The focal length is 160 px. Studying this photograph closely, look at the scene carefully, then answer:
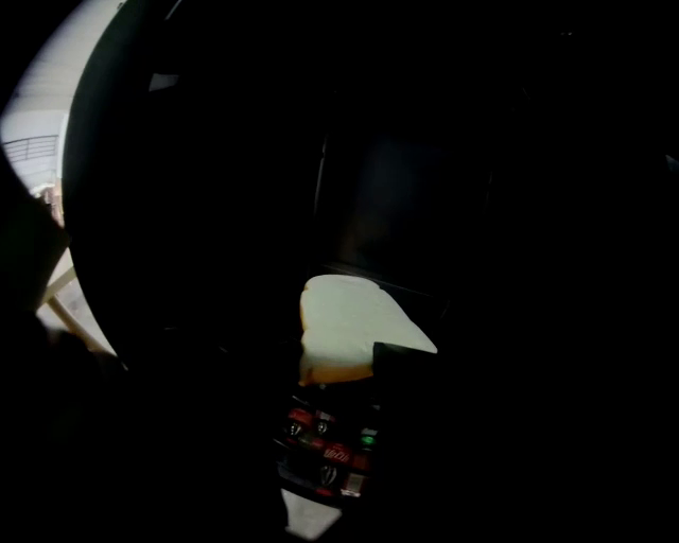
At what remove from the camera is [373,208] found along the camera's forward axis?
0.251 m

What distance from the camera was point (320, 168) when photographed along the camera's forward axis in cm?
25.5

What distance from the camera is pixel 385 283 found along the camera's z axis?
27.8 cm

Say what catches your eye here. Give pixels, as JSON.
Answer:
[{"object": "bread", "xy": [350, 323]}]

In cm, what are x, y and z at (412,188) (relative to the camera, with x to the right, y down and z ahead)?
(11.2, -12.5, 22.2)

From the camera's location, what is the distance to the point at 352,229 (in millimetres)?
273

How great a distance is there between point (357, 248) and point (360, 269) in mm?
39

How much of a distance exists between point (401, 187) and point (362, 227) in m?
0.091

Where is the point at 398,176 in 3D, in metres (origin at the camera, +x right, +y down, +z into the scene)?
(0.091, -0.144, 0.223)

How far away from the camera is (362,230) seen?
0.268 m

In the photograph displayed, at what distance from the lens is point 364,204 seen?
25.4 centimetres

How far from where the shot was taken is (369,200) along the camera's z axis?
250mm

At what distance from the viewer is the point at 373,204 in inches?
9.80

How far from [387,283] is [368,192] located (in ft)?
0.524
